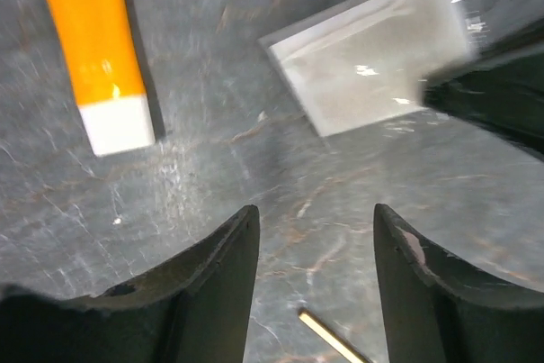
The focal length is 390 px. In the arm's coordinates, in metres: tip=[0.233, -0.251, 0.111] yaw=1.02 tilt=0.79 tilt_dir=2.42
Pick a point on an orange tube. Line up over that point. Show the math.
Orange tube: pixel (93, 34)
Where the gripper would land: (291, 179)
Gap right in the picture ≈ -0.102 m
Gap up in the picture ≈ 0.082 m
Picture right, in the arm's axes = (cos(yaw), sin(yaw)) = (cos(1.02), sin(1.02)) = (0.523, 0.852)
Picture up, in the arm's axes = (-sin(yaw), cos(yaw)) = (-0.852, 0.523)
Move = gap right * picture right + gap up * picture up = -0.102 * (0.523, 0.852) + 0.082 * (-0.852, 0.523) = (-0.123, -0.044) m
Goal = tip + move = (0.233, -0.251) + (-0.123, -0.044) = (0.110, -0.295) m
Length of the move = sqrt((-0.123)^2 + (-0.044)^2) = 0.131 m
Already lined up (within 0.02 m)? 0.131 >= 0.02, so no
